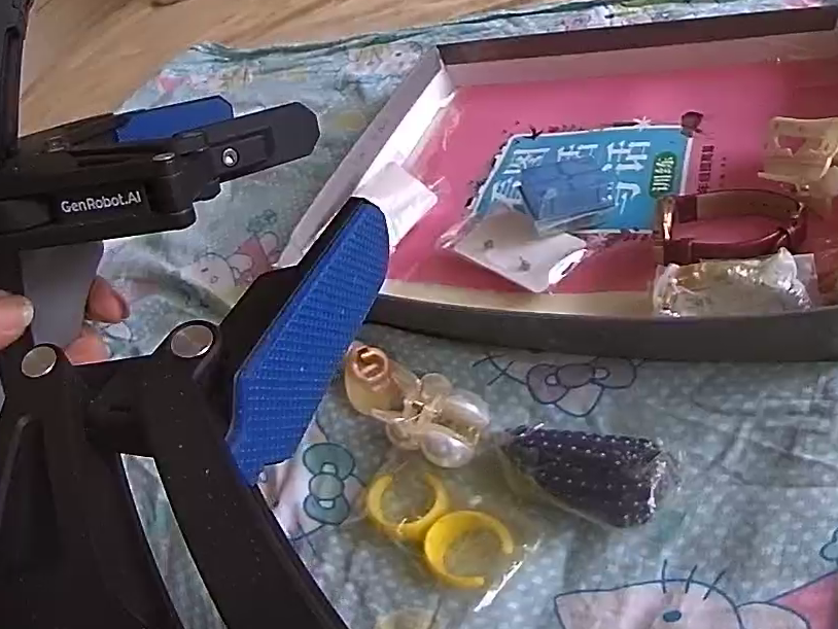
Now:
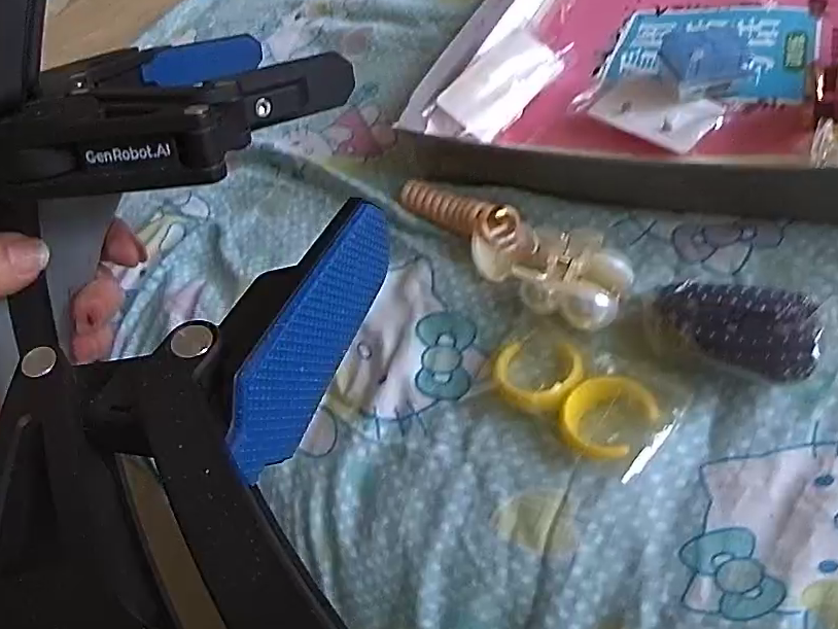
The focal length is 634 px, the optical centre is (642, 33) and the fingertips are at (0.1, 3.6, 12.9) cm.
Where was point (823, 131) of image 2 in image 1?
[665, 275]
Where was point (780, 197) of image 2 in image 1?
[633, 337]
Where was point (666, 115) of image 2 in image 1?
[525, 253]
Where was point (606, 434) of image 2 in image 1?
[462, 565]
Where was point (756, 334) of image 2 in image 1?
[597, 479]
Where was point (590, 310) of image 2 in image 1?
[447, 450]
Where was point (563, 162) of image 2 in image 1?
[423, 306]
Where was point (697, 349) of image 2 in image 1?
[544, 491]
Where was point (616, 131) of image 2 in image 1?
[479, 268]
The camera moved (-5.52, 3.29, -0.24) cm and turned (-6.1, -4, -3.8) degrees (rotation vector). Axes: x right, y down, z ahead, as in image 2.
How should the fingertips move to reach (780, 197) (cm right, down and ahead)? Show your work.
Match in image 1: (633, 337)
Lens distortion: too large to triangulate
Estimated depth ≈ 25.4 cm
Right of the camera ≈ 5.8 cm
Down from the camera ≈ 6.9 cm
Offset = (right, down, depth) − fingertips = (5.8, 6.9, 25.4) − (0.1, 3.6, 12.9) = (5.7, 3.3, 12.5) cm
Would closing now pinch that exact spot? no
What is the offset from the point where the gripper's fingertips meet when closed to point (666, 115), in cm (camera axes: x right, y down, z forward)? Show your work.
Match in image 1: (525, 253)
Lens distortion: too large to triangulate
Estimated depth ≈ 31.6 cm
Right of the camera = (x − centre x) × depth / focal length = (666 − 642) × 31.6 / 634 = 1.2 cm
Down from the camera = (y − centre y) × depth / focal length = (115 − 33) × 31.6 / 634 = 4.1 cm
Offset = (right, down, depth) − fingertips = (1.2, 4.1, 31.6) − (0.1, 3.6, 12.9) = (1.1, 0.5, 18.7) cm
Would closing now pinch that exact spot? no
